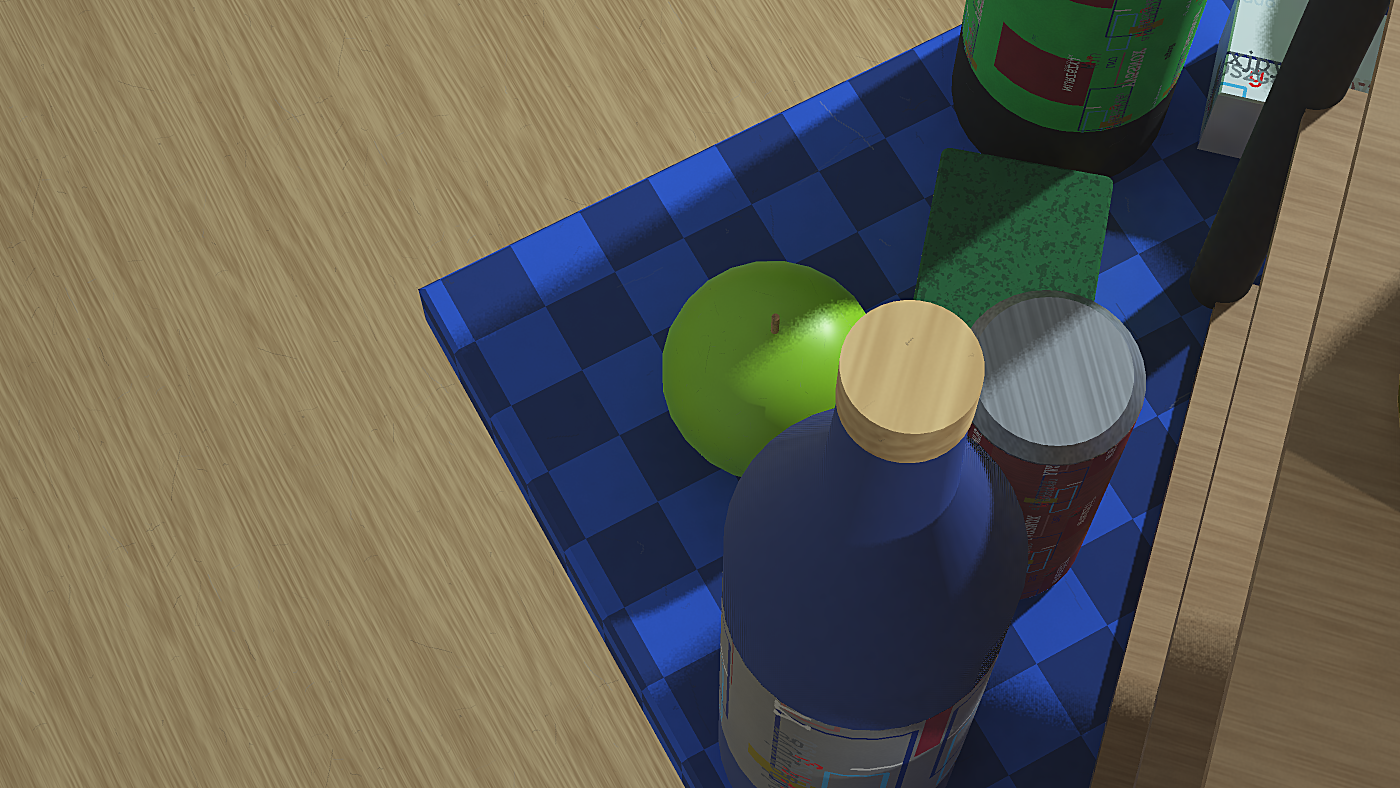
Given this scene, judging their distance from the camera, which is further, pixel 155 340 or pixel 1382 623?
pixel 155 340

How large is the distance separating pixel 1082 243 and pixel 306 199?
1056mm

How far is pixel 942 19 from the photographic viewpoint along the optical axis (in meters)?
1.85

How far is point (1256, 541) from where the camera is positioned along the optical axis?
2.193ft

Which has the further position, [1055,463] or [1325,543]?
[1055,463]

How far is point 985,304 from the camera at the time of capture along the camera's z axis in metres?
0.81

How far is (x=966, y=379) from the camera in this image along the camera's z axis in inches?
20.22

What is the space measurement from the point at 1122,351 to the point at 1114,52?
0.417 ft

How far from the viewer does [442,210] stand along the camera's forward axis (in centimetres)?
178.8

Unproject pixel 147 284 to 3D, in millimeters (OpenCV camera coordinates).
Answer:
(-391, -77, 1766)

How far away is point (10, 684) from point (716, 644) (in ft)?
3.20

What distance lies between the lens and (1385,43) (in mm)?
571

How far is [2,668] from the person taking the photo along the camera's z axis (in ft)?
5.45

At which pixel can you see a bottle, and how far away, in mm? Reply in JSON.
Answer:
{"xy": [869, 571], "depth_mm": 576}

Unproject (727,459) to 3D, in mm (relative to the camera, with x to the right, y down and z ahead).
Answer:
(9, 21, 789)

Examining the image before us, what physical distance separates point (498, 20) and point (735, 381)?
3.672 feet

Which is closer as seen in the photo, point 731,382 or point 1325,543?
point 1325,543

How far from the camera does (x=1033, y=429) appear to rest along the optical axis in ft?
2.26
